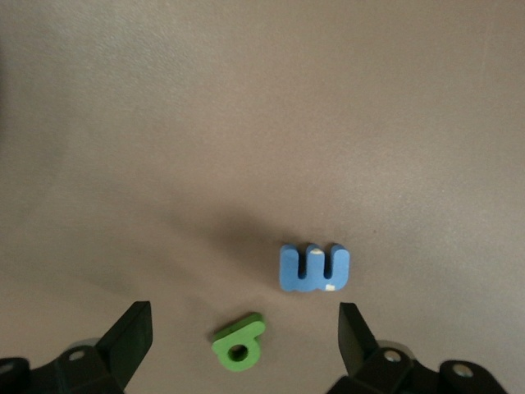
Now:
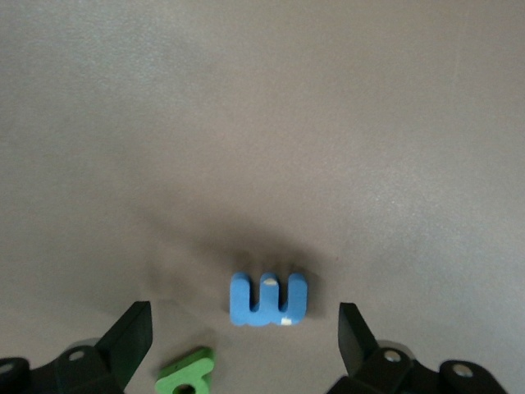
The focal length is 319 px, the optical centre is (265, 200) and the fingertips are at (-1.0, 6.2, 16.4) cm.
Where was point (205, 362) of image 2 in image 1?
[257, 325]
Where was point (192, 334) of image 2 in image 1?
[244, 300]
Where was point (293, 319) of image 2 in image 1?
[336, 285]
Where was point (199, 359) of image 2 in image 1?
[252, 323]
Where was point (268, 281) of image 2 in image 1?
[314, 251]
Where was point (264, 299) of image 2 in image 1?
[311, 268]
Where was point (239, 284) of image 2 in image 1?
[288, 255]
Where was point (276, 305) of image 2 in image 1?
[321, 273]
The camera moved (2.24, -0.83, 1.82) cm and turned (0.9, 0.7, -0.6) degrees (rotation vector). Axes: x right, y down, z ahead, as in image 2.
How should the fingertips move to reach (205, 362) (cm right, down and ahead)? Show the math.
Match in image 1: (257, 325)
Lens distortion: small
Without the rotation = (257, 325) rotated by (-0.9, -0.7, 0.6) degrees = (252, 331)
Parallax in x = 252 - 205 = 47 px
Pixels from centre = 252 - 265 = -13 px
Depth = (focal length · move right - pixels from centre · move ahead) / parallax = (319 · 2.24 - (-13) · 1.82) / 47 = (714.56 - (-23.66)) / 47 = 738.22 / 47 = 15.7 cm
Right of the camera = (x - centre x) · depth / focal length = (205 - 265) · 15.7 / 319 = -3.0 cm
Down from the camera = (y - centre y) · depth / focal length = (362 - 200) · 15.7 / 319 = 8.0 cm
From the fingertips = (right, down, depth) - fingertips = (-3.0, 8.0, 15.7) - (-1.0, 6.2, 16.4) = (-2.0, 1.8, -0.7) cm
Between the fingers? maybe
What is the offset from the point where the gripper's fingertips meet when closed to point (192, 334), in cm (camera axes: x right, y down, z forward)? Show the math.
Match in image 1: (244, 300)
Lens distortion: small
Without the rotation = (244, 300) rotated by (-0.9, -0.7, 0.6) degrees = (239, 305)
Parallax in x = 239 - 192 = 47 px
Pixels from centre = 239 - 265 = -26 px
Depth = (focal length · move right - pixels from centre · move ahead) / parallax = (319 · 2.24 - (-26) · 1.82) / 47 = (714.56 - (-47.32)) / 47 = 761.88 / 47 = 16.2 cm
Right of the camera = (x - centre x) · depth / focal length = (192 - 265) · 16.2 / 319 = -3.7 cm
Down from the camera = (y - centre y) · depth / focal length = (334 - 200) · 16.2 / 319 = 6.8 cm
From the fingertips = (right, down, depth) - fingertips = (-3.7, 6.8, 16.2) - (-1.0, 6.2, 16.4) = (-2.7, 0.6, -0.2) cm
Between the fingers? maybe
